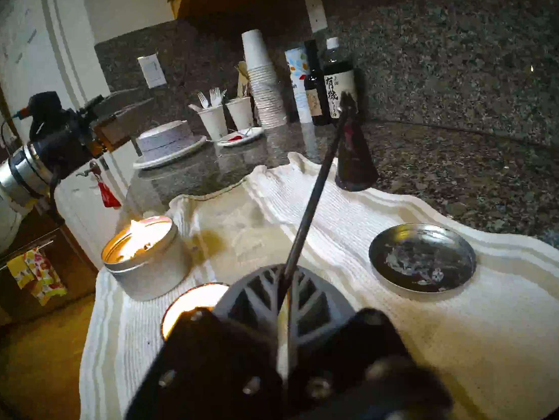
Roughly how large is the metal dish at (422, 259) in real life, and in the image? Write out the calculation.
Physical size ≈ 8.1 cm
Edges: (369, 258), (476, 263)
Size in pixels = √((476 - 369)² + (263 - 258)²) = 107 px
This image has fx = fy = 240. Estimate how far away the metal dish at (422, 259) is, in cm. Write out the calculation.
Distance = focal length · physical size / size in pixels = 240 · 8.1 / 107 = 18.2 cm
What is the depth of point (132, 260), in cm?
20.8
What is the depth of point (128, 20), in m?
0.743
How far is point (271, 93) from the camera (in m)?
0.755
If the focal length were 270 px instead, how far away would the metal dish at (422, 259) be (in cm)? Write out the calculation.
Distance = focal length · physical size / size in pixels = 270 · 8.1 / 107 = 20.4 cm
